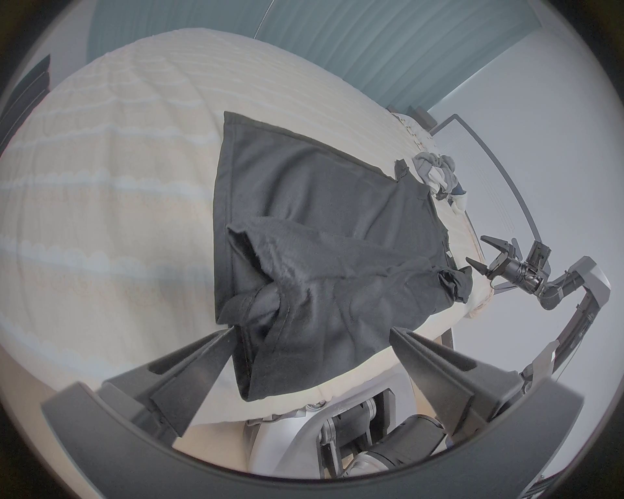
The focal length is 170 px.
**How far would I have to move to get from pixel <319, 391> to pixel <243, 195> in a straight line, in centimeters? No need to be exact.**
Around 20 cm, point to point.

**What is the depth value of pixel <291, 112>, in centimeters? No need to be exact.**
Roughly 27 cm from the viewpoint.

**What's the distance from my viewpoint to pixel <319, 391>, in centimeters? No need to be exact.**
Looks like 13 cm.

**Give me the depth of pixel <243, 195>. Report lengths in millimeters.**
Pixel <243, 195> sits about 150 mm away.

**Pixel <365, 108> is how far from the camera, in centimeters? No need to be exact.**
Close to 64 cm.

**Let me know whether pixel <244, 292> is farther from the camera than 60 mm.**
Yes

